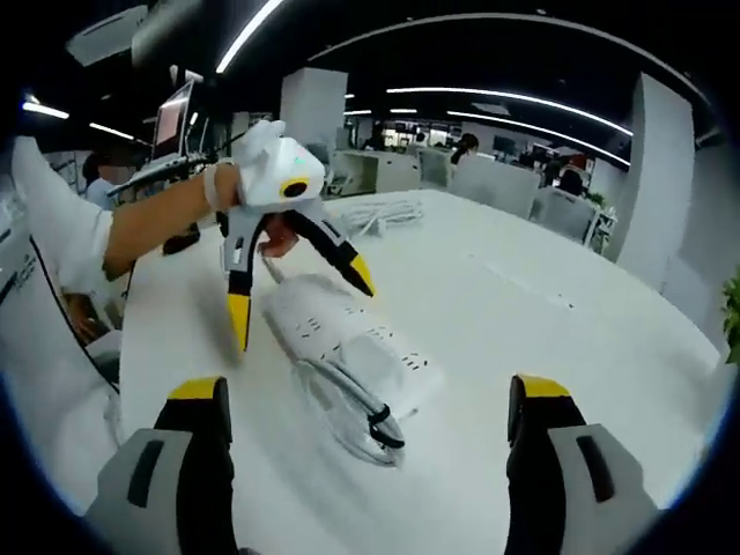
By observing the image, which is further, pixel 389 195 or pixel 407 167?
pixel 407 167

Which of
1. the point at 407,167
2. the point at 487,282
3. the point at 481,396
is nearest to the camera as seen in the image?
the point at 481,396

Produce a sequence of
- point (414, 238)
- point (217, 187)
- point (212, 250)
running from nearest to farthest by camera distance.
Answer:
point (217, 187) < point (212, 250) < point (414, 238)

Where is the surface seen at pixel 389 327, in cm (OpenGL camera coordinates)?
(2.0, -5.1, -24.1)

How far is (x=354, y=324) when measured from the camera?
240 millimetres

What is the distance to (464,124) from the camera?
13.553 ft

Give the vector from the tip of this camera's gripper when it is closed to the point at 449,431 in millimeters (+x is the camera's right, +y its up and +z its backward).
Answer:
(55, -72, -37)

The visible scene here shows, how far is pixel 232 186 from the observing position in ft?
0.729

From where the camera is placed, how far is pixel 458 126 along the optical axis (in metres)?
4.198

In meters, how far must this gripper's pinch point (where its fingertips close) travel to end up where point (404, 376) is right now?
0.065

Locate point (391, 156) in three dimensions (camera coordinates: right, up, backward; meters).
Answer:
(0.280, 1.529, -2.828)

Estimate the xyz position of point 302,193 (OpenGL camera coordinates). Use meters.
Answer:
(-0.062, 0.078, -0.213)

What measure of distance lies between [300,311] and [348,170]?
337.1cm

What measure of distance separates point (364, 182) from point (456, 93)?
124.02 inches

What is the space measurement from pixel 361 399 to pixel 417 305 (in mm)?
237

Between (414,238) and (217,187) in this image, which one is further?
(414,238)

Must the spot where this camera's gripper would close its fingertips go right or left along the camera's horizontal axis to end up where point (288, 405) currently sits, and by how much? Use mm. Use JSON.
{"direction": "left", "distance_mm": 81}

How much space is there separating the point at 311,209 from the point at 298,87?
5.248 meters

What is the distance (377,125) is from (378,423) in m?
5.838

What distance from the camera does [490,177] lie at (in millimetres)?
1050

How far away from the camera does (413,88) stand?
4.051 metres

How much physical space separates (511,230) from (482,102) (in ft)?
16.192

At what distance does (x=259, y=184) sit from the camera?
184 millimetres

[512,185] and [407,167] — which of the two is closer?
[512,185]

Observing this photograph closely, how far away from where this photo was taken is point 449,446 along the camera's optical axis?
0.152 meters

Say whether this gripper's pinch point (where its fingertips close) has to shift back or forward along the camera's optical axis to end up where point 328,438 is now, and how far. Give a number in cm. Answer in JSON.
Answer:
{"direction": "forward", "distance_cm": 3.1}

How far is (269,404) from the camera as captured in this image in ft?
0.585
